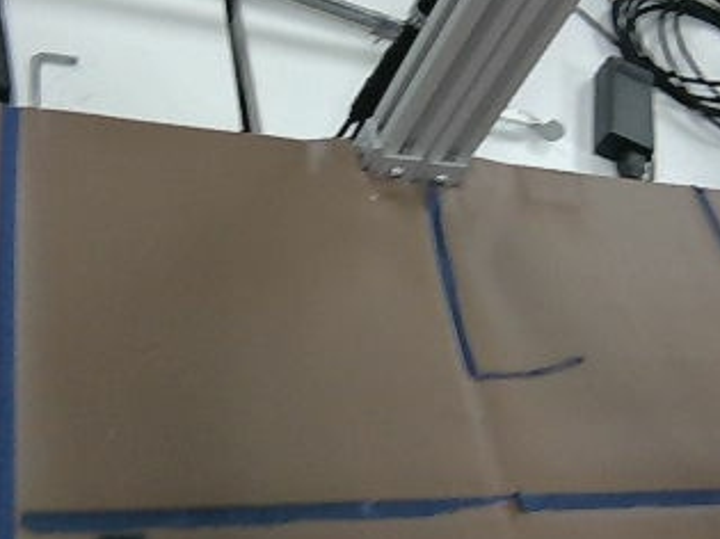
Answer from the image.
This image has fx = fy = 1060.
For this photo, is the point at (x=675, y=81) or the point at (x=323, y=252) closer to the camera?
=> point at (x=323, y=252)
camera to the point at (x=286, y=177) distance pls
Report lengths in cm. Just the number.
=> 62.5
I need to know if the point at (x=522, y=42) is closer than 40 cm to the camera. (Y/N)
=> N
From the camera, how far is the point at (x=718, y=451) in cm? Just the number.
=> 63.5
Range to the point at (x=312, y=222) in cm? Just the number.
=> 61.4
What's the distance to the point at (x=355, y=204) from the camera position in cm? Just the number.
=> 63.4
Estimate how far the point at (x=522, y=42) lies from the point at (x=675, y=81) in the physical scene. Report lengths in cm. Just the number.
=> 46.1
